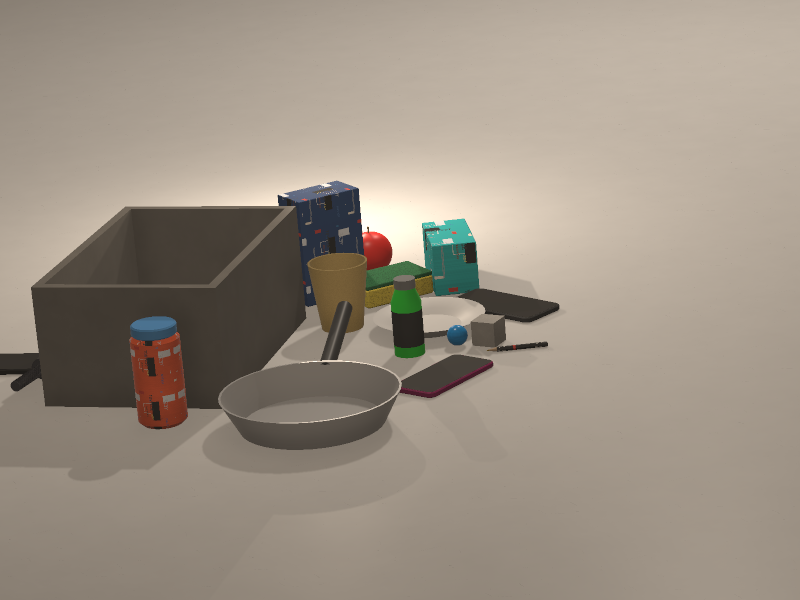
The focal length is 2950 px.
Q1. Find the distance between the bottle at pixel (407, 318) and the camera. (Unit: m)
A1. 4.05

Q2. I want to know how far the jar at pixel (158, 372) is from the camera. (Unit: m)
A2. 3.84

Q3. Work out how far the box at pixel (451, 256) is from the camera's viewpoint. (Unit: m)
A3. 4.31

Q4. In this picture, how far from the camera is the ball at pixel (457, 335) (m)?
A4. 4.09

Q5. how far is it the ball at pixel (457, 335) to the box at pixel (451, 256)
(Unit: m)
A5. 0.25

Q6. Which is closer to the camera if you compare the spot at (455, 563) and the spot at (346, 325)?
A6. spot at (455, 563)

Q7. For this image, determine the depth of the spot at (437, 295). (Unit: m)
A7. 4.33

